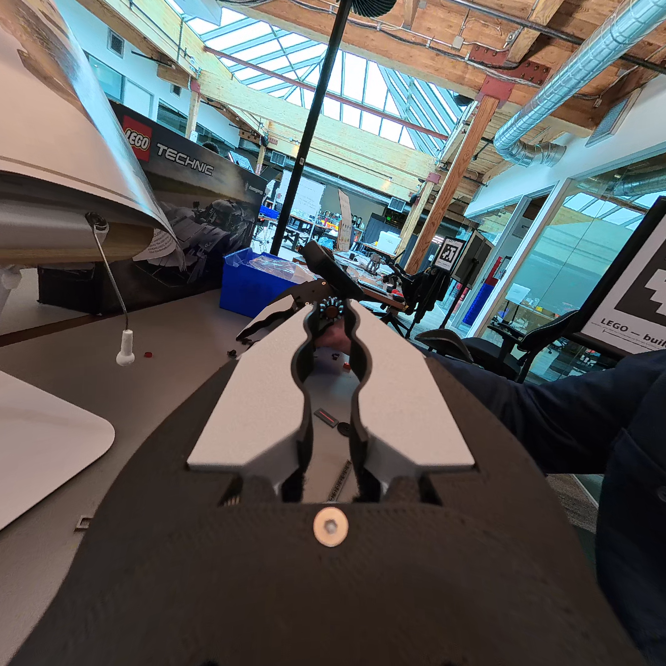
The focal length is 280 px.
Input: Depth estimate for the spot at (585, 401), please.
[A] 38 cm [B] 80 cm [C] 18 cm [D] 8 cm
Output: [A] 38 cm
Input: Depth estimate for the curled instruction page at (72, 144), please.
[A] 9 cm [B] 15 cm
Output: [B] 15 cm
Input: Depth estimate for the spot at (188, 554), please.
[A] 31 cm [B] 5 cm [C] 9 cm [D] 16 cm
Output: [B] 5 cm
